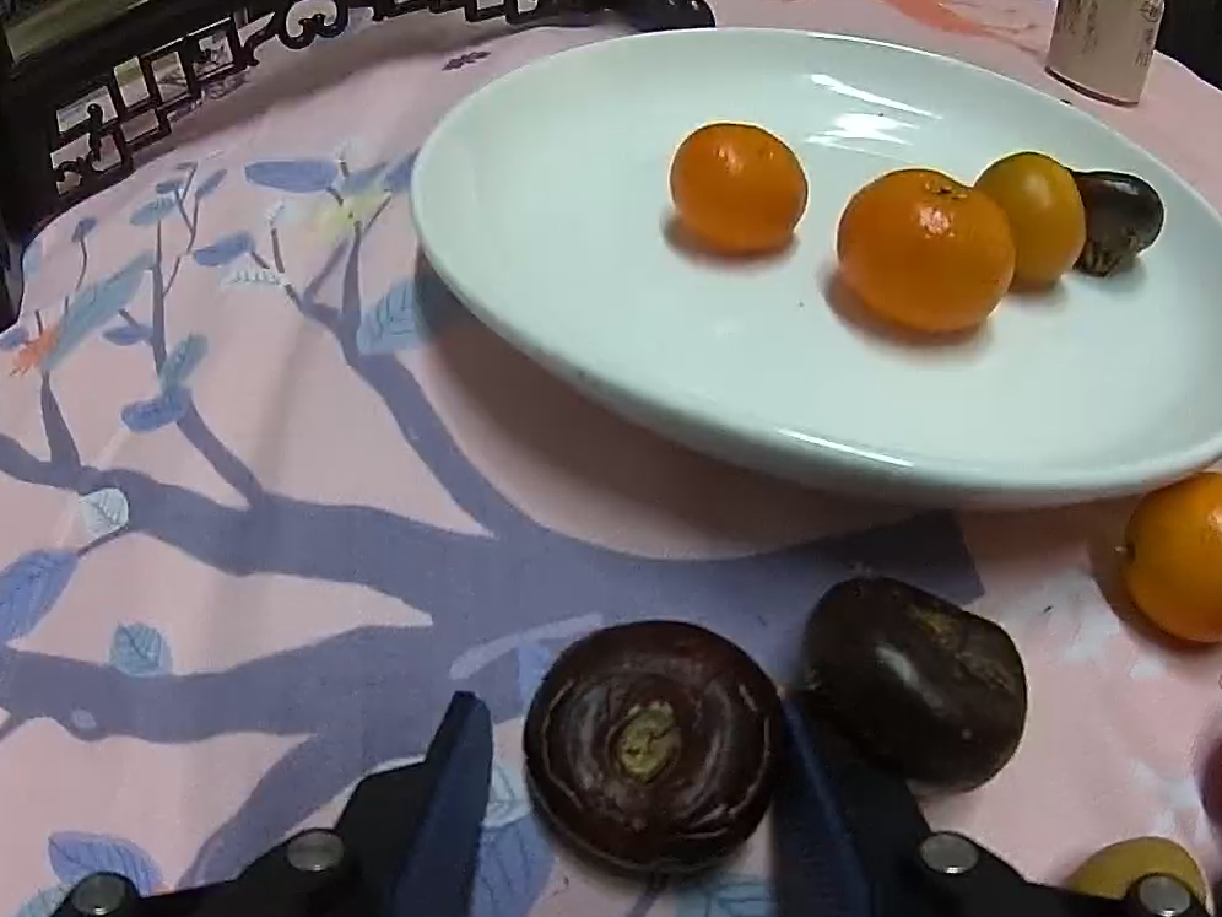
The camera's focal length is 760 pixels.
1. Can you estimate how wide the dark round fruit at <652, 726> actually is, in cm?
3.9cm
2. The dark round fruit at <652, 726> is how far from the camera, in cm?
11.0cm
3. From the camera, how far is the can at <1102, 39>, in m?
0.307m
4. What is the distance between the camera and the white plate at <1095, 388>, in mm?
169mm
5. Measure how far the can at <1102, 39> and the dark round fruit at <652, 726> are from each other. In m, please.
0.454m
